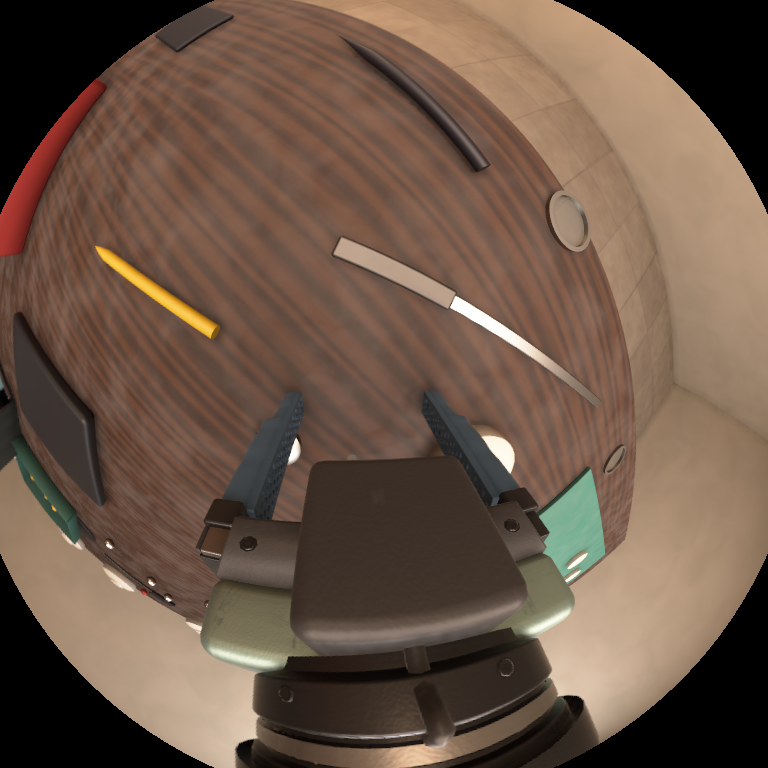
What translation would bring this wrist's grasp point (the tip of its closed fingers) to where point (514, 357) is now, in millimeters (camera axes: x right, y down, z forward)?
(112, -32, 4)

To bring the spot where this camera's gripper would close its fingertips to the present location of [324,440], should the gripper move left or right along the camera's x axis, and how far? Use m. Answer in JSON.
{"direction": "left", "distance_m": 0.030}

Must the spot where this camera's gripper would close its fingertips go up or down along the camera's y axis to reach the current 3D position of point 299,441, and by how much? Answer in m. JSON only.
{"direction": "down", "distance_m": 0.029}

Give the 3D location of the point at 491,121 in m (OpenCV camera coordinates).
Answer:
(0.080, -0.194, 0.101)

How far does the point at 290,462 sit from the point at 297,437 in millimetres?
22

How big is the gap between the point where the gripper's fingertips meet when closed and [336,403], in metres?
0.018

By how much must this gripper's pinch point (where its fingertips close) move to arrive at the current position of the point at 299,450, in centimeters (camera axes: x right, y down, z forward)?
(-4.7, 3.6, 0.4)

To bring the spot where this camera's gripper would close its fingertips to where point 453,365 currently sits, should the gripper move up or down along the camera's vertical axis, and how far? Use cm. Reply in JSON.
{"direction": "up", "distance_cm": 2.5}

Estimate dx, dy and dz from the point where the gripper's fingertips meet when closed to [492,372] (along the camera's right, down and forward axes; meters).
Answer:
(0.093, -0.021, 0.007)

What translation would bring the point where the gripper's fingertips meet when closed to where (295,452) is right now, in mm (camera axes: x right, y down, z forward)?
(-50, 37, 3)

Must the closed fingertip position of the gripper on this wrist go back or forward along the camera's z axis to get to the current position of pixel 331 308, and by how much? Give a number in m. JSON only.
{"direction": "back", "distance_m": 0.022}

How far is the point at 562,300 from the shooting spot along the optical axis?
0.159m

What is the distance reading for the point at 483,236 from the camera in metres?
0.138

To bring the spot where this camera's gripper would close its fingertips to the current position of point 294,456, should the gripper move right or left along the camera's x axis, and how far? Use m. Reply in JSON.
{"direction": "left", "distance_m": 0.052}

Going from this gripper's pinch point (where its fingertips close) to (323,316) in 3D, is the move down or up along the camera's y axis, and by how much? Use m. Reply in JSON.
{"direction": "up", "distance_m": 0.053}

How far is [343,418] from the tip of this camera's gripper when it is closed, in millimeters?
19

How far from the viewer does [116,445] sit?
0.157 m

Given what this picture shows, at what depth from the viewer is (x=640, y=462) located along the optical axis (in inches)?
52.73
